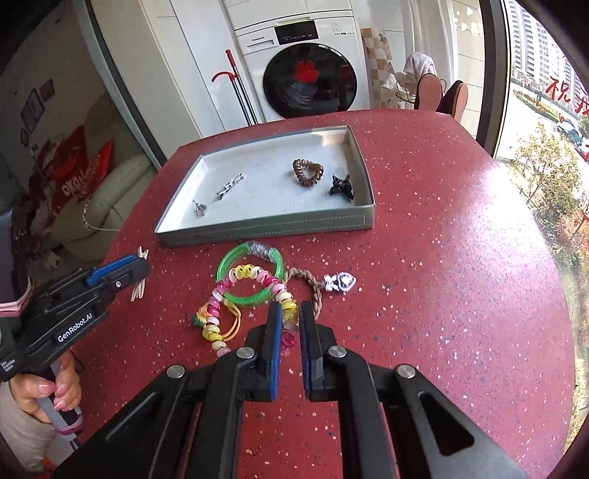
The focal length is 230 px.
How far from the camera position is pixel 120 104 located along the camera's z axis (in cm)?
72.1

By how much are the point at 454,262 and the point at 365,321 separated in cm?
11.8

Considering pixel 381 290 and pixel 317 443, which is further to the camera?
pixel 381 290

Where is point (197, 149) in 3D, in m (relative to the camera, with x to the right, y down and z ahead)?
(-0.237, -0.267, 0.517)

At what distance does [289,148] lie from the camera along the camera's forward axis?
0.377 m

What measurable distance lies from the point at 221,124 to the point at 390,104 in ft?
3.137

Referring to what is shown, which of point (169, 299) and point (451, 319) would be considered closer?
point (451, 319)

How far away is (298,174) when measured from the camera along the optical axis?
30.4cm

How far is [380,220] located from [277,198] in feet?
0.458

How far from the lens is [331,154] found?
0.344m

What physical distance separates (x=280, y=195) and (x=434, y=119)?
0.415 meters

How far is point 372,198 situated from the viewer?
221mm

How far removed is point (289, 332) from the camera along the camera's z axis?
0.395 ft

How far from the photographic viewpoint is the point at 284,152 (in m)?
0.375

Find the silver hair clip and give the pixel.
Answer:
(139, 287)

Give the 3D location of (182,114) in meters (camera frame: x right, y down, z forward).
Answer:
(-0.495, -0.644, 0.834)

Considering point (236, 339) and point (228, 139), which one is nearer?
point (236, 339)

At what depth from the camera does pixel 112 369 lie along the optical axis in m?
0.206
